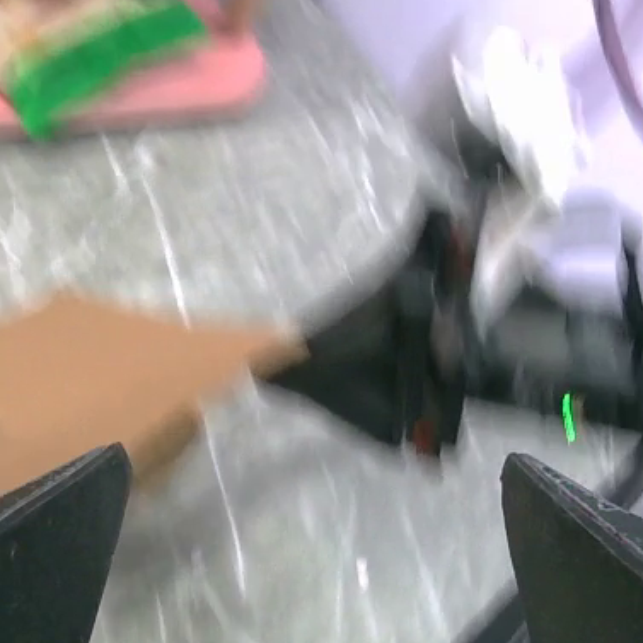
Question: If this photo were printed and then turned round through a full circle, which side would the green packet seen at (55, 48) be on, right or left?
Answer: Left.

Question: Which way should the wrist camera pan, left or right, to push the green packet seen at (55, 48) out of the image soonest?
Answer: Right.

